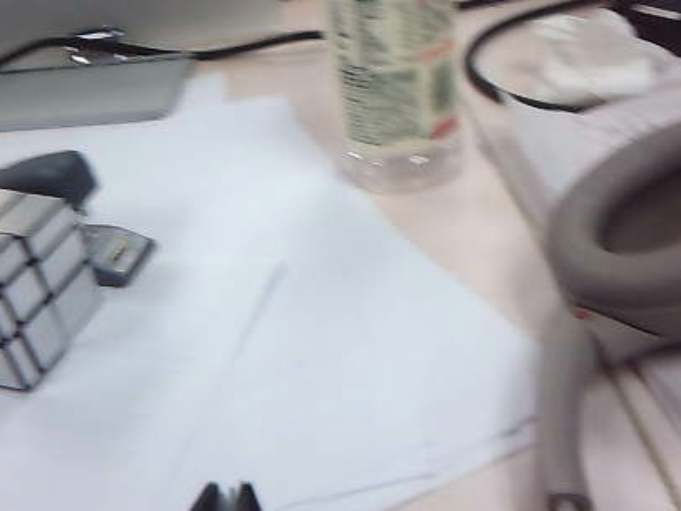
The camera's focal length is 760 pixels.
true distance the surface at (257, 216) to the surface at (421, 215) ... 0.082 meters
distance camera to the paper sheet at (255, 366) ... 0.303 meters
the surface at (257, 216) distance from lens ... 0.384 meters
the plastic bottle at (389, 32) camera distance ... 0.337 meters
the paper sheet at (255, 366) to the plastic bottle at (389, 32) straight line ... 0.158 meters
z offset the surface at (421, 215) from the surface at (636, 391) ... 0.096 meters
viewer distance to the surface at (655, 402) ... 0.271 meters
